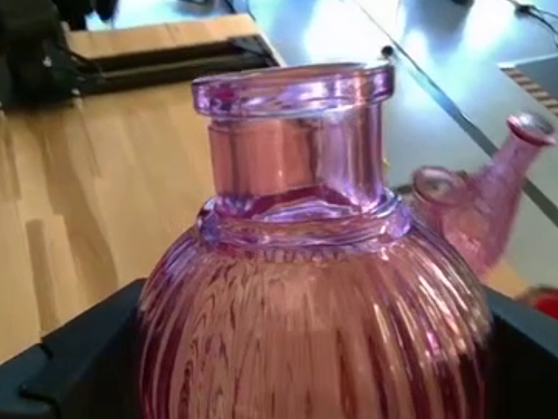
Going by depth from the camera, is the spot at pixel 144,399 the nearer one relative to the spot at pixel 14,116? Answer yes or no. Yes
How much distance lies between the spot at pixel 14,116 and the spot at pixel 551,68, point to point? Roughly 274.9 centimeters in a straight line.
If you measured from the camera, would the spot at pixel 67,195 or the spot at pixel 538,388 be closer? The spot at pixel 538,388 sits closer.
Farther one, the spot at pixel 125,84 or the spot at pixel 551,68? I think the spot at pixel 551,68.
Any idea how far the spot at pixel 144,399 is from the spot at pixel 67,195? About 59.6 centimeters apart.
